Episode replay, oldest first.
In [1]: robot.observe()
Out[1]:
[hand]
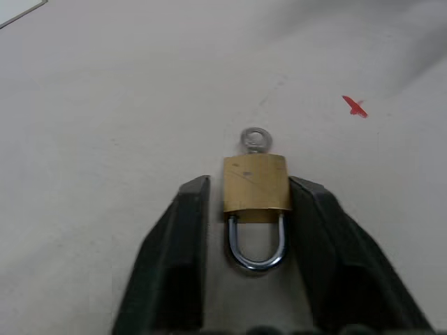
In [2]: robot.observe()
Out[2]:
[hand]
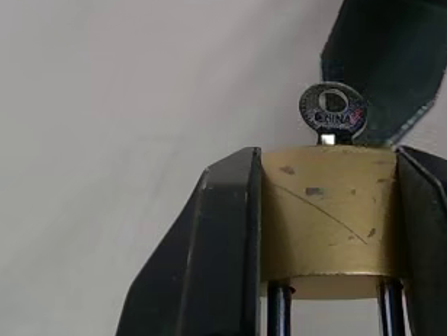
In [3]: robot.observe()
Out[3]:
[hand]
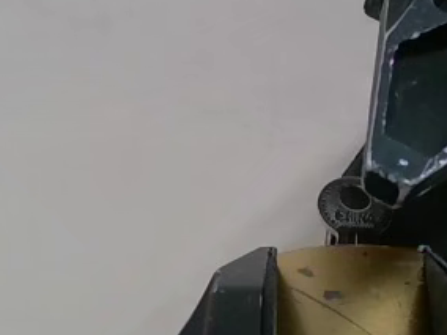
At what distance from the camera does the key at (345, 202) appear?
approx. 3.9in
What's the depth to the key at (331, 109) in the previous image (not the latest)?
approx. 4.0in
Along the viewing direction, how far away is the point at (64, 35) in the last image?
approx. 13.6in
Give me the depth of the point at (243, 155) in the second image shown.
approx. 3.8in
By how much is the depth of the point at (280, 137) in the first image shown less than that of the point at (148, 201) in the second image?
3.8in
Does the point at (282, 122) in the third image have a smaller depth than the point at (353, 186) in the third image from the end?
no
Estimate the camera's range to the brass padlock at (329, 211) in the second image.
approx. 3.5in
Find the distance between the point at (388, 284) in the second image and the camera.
approx. 3.5in
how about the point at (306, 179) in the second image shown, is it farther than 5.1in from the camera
no
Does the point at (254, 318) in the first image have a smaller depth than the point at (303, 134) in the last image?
yes
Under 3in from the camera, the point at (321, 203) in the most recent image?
no
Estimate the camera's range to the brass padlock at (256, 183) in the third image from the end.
approx. 3.9in
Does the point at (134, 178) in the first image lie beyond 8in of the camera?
no
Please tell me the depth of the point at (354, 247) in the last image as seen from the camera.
approx. 3.9in
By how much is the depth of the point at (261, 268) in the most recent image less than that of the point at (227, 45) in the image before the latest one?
6.0in
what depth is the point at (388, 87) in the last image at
approx. 2.9in
